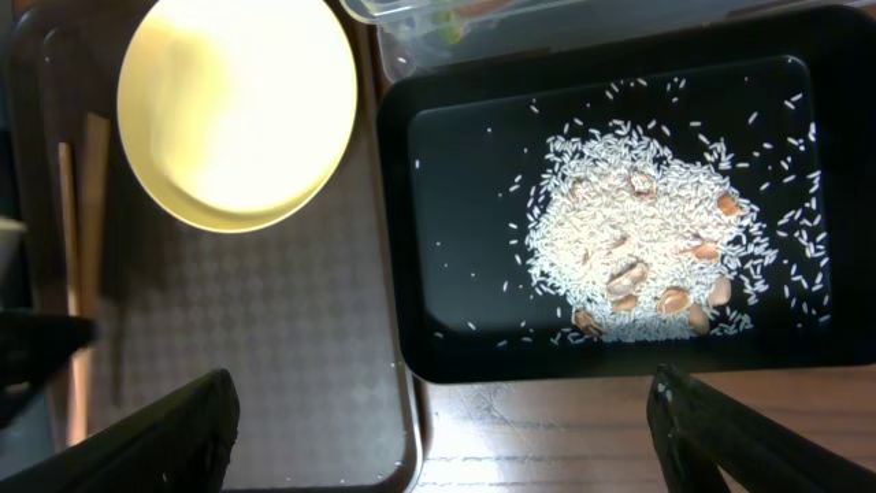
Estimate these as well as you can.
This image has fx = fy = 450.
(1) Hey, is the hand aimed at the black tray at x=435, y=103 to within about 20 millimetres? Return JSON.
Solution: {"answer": false}
